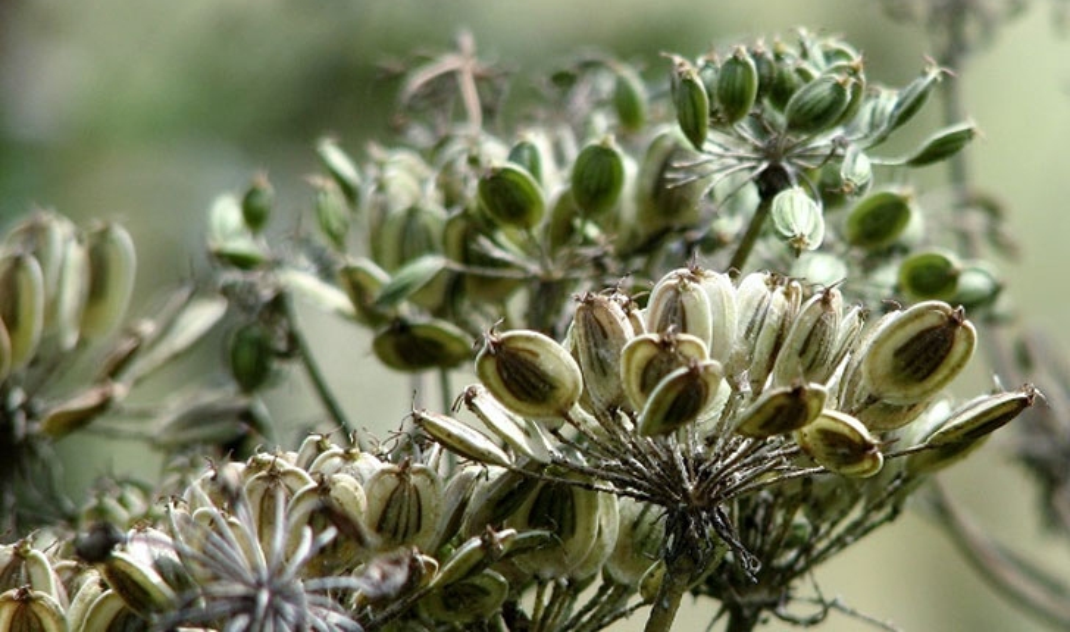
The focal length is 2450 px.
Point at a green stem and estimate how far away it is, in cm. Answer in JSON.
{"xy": [318, 376], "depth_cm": 27.9}
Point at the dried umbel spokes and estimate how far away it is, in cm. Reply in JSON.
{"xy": [719, 425], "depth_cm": 21.1}
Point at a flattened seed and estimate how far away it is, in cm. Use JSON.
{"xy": [925, 352], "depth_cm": 21.0}
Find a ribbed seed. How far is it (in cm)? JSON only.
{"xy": [529, 374], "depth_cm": 21.0}
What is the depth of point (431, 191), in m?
0.28
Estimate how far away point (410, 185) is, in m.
0.28
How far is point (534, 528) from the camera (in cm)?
22.2
